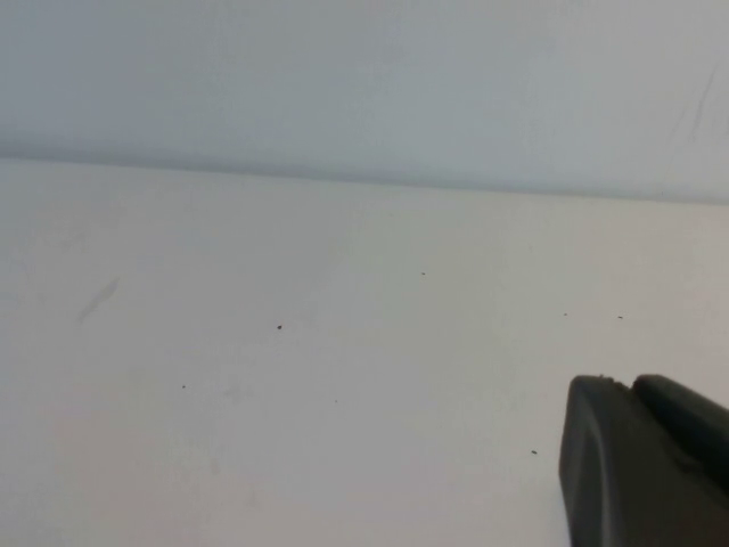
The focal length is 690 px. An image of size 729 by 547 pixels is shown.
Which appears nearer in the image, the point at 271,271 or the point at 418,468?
the point at 418,468

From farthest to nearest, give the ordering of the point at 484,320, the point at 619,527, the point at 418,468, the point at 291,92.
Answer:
the point at 291,92, the point at 484,320, the point at 418,468, the point at 619,527

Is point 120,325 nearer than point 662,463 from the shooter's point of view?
No

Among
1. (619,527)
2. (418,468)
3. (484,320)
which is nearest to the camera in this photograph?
(619,527)

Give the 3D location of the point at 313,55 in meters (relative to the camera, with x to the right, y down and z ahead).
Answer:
(-0.044, -0.216, 0.656)

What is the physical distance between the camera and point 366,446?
1.219 ft

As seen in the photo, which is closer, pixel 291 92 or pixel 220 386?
pixel 220 386

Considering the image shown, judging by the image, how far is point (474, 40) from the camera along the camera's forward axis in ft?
2.086

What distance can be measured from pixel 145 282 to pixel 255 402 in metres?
0.180

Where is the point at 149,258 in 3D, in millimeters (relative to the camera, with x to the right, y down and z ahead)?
(-173, -20, 567)

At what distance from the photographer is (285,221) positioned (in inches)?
25.49

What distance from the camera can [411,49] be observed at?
0.644 metres

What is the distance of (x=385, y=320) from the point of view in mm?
490

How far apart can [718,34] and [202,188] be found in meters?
0.508

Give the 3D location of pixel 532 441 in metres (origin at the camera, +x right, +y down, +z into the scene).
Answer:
(0.094, 0.087, 0.378)

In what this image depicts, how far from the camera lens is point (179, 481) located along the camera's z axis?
0.345 meters

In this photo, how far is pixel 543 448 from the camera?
37.4 cm

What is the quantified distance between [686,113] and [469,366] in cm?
39.0

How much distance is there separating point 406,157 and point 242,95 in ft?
0.580

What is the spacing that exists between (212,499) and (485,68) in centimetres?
48.0

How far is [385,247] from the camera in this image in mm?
599

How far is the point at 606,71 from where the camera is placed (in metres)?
0.645

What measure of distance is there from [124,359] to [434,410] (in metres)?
0.198
